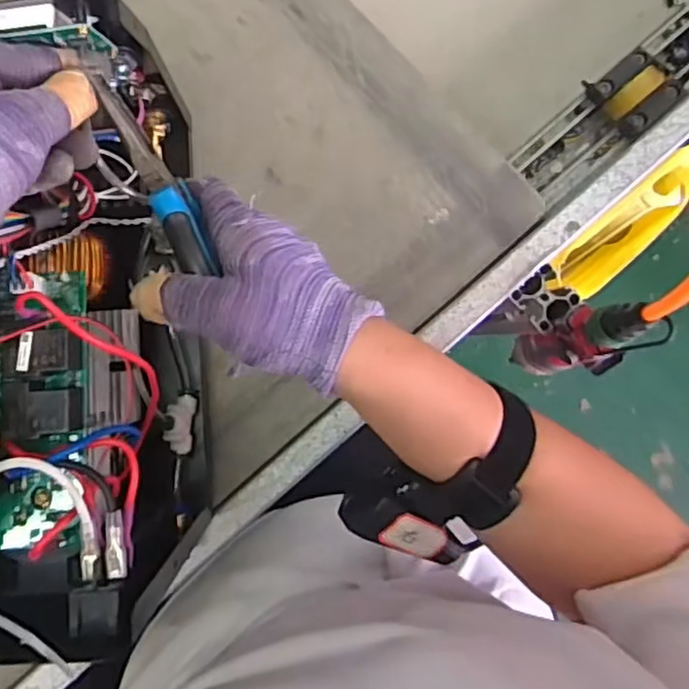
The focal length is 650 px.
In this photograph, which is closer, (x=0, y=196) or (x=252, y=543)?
(x=0, y=196)

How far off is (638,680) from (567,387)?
97.1 cm

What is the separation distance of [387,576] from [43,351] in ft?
0.95

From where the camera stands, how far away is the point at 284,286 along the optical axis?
0.983 ft

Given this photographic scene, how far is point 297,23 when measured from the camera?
18.49 inches

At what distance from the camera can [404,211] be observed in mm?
470

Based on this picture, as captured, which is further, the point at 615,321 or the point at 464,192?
the point at 464,192

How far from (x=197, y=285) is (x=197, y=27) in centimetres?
28.5

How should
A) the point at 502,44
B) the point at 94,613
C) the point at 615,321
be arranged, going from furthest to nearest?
1. the point at 502,44
2. the point at 615,321
3. the point at 94,613

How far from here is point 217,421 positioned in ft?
1.53

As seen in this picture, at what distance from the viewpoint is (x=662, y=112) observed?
49.5 centimetres

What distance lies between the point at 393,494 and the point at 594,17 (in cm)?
45.4

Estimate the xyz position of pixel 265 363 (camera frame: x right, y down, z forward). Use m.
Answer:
(-0.037, 0.006, 0.300)

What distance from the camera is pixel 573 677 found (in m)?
0.29

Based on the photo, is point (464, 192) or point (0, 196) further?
point (464, 192)

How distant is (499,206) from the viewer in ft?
1.55

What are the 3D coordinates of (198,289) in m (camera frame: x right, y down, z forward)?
(-0.067, -0.027, 0.290)

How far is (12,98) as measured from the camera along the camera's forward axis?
236 mm

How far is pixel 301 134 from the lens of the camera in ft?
1.54

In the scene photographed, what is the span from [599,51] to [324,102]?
10.36 inches

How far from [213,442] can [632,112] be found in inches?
15.89

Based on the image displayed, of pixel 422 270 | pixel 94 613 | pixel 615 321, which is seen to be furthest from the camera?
pixel 422 270

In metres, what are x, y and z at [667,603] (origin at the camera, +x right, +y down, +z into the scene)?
(0.143, 0.112, 0.333)
